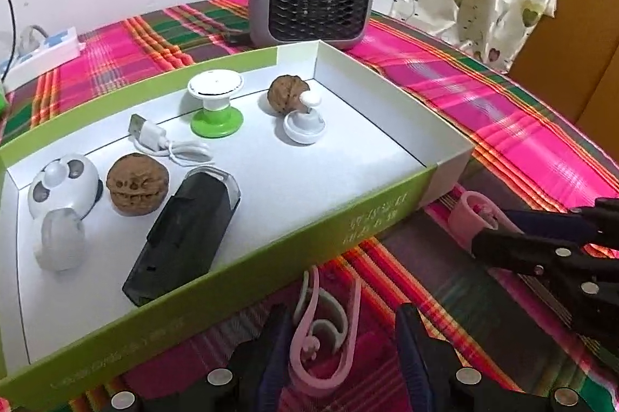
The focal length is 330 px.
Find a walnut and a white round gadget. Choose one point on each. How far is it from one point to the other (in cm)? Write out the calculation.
Walnut: at (138, 181), depth ≈ 12.9 cm
White round gadget: at (304, 128), depth ≈ 18.4 cm
Offset in the image plane ≈ 7.9 cm
Depth offset = 18.4 - 12.9 = 5.5 cm
Total distance = √(offset in the image plane² + depth offset²) = √(7.9² + 5.5²) = 9.6 cm
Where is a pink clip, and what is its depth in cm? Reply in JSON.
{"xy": [304, 345], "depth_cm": 11.6}
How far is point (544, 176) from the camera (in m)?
0.228
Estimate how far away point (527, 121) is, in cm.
28.5
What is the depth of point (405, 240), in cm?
16.4
